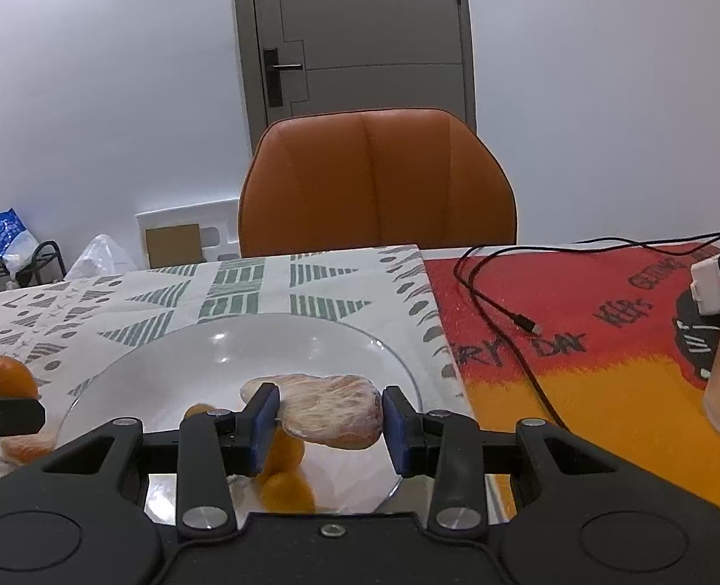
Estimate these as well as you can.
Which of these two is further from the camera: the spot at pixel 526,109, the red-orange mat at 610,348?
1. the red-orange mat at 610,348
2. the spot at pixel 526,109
2. the spot at pixel 526,109
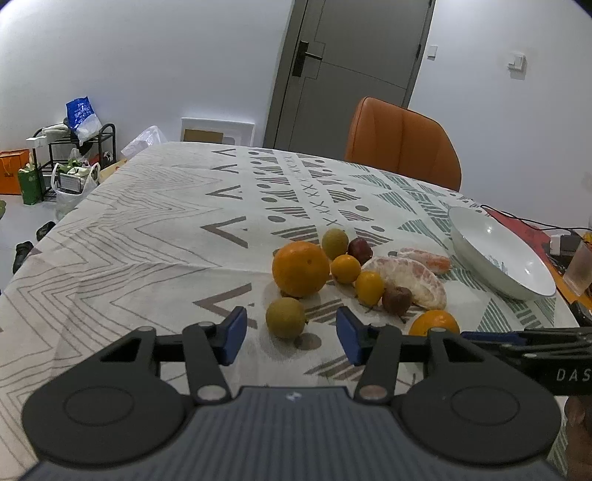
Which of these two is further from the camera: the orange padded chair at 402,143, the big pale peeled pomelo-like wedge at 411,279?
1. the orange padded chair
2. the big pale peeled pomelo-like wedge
1. the orange padded chair
